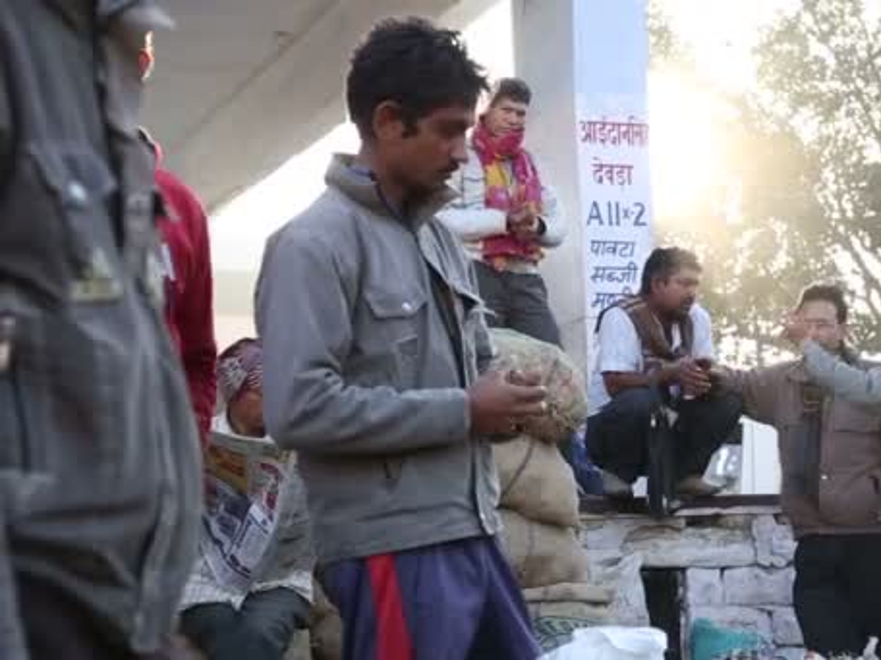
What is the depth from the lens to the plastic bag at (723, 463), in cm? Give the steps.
Edge pixels: (724, 444), (724, 489)
Actual size parallel to the image plane ≈ 19.0 cm
Size in the image = 489 - 444 = 45 px
Focal length ≈ 2000 px
Depth = focal length × actual size / size in the image = 2000 × 19.0 / 45 = 844.4 cm
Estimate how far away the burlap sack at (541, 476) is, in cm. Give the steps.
Edge pixels: (534, 438), (534, 521)
Actual size parallel to the image plane ≈ 25.5 cm
Size in the image = 521 - 438 = 83 px
Depth = focal length × actual size / size in the image = 2000 × 25.5 / 83 = 614.5 cm
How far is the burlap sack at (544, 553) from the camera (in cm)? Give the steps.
Edge pixels: (503, 548), (584, 549)
Actual size parallel to the image plane ≈ 24.6 cm
Size in the image = √((584 - 503)² + (549 - 548)²) = 81 px
Depth = focal length × actual size / size in the image = 2000 × 24.6 / 81 = 607.4 cm
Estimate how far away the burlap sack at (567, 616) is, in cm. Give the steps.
Edge pixels: (531, 619), (612, 596)
Actual size parallel to the image plane ≈ 24.9 cm
Size in the image = √((612 - 531)² + (619 - 596)²) = 84 px
Depth = focal length × actual size / size in the image = 2000 × 24.9 / 84 = 592.9 cm
